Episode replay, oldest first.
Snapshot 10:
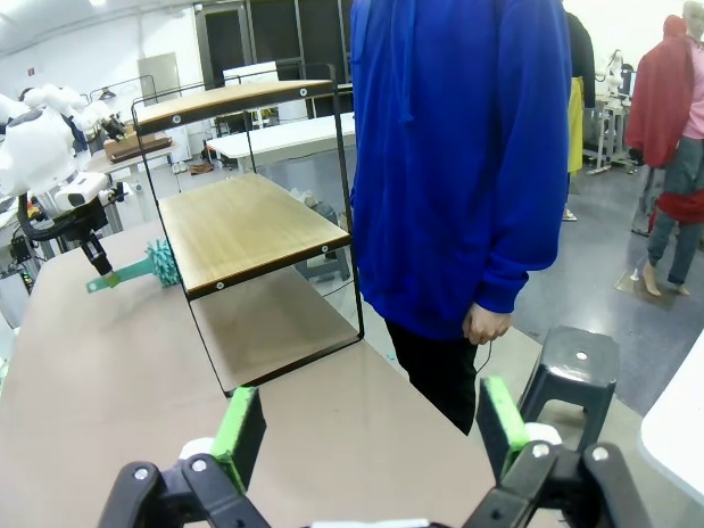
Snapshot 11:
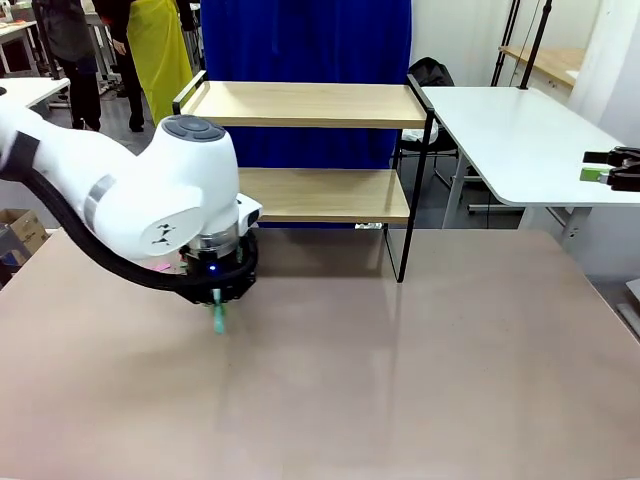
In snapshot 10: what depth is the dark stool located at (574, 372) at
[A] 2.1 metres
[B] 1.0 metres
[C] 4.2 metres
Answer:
B
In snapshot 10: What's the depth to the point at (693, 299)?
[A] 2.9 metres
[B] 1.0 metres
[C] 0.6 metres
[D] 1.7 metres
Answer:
D
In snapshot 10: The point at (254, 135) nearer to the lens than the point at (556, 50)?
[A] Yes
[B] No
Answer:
B
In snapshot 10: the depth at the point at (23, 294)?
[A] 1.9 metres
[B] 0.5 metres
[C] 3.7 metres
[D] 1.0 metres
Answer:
A
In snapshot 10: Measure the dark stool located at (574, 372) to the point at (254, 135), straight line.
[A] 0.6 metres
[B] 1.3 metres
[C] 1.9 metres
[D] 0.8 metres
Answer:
C
